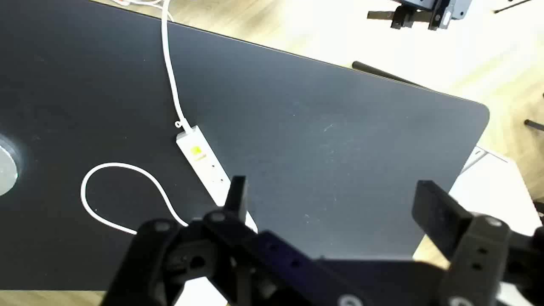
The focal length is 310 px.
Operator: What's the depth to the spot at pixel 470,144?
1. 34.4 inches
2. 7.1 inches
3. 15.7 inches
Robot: 1.
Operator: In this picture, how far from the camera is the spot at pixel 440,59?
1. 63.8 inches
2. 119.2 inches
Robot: 1.
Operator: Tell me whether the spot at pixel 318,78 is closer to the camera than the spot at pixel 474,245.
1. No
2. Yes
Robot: 1.
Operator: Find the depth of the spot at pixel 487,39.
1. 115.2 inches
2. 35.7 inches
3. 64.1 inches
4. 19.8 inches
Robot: 3.
